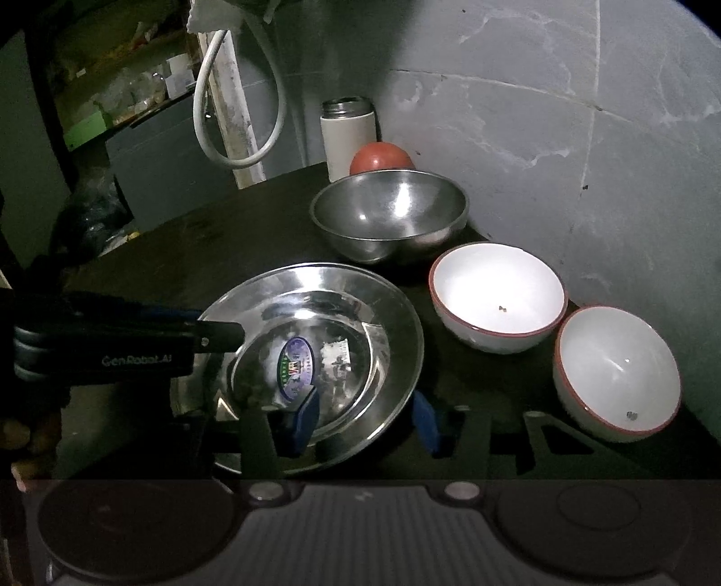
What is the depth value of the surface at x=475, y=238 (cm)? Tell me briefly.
The camera is separated from the surface at x=475, y=238 by 30.3 cm.
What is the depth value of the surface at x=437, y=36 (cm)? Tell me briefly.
The camera is separated from the surface at x=437, y=36 by 22.0 cm.
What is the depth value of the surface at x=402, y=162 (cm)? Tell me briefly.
The camera is separated from the surface at x=402, y=162 by 32.6 cm.
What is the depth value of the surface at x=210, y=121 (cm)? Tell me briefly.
The camera is separated from the surface at x=210, y=121 by 77.8 cm.
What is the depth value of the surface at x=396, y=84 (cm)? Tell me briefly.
The camera is separated from the surface at x=396, y=84 by 30.5 cm.
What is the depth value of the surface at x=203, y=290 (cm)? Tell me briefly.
The camera is separated from the surface at x=203, y=290 by 28.5 cm.
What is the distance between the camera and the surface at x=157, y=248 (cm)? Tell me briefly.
The surface at x=157, y=248 appears at a camera distance of 35.7 cm.
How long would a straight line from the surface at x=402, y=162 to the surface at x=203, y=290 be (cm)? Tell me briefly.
Measured point to point, the surface at x=402, y=162 and the surface at x=203, y=290 are 23.6 cm apart.
